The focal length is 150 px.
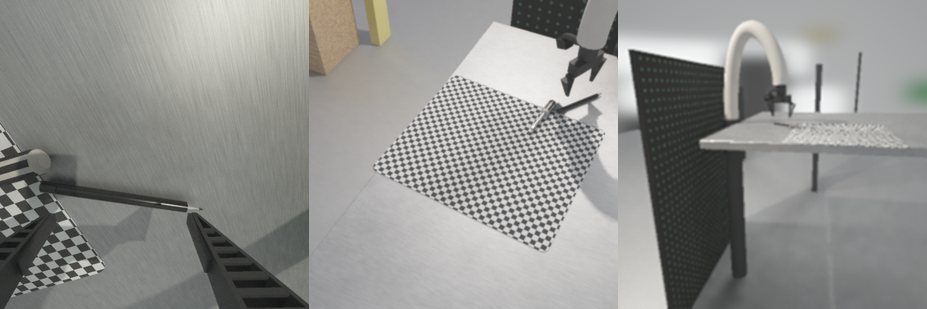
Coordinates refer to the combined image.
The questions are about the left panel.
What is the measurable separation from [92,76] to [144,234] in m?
0.148

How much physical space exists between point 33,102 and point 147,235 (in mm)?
153

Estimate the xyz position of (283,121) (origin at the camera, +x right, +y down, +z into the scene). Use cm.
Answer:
(9.6, -2.5, 12.4)

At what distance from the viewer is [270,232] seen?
0.171m

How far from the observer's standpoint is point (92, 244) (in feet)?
0.507

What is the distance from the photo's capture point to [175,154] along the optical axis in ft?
0.410

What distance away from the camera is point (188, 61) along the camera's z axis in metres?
0.101

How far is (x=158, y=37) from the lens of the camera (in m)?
0.094

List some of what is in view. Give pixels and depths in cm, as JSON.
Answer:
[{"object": "pen", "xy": [116, 197], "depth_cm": 12.3}, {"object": "screwdriver", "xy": [1, 172], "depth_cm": 9.3}]

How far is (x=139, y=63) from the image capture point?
0.098 meters

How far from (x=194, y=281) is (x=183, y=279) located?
15 millimetres

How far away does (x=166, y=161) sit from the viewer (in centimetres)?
12.7

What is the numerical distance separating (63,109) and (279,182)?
7.42 inches

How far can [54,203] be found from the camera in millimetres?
130

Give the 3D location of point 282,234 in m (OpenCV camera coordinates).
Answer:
(0.133, 0.084, 0.174)
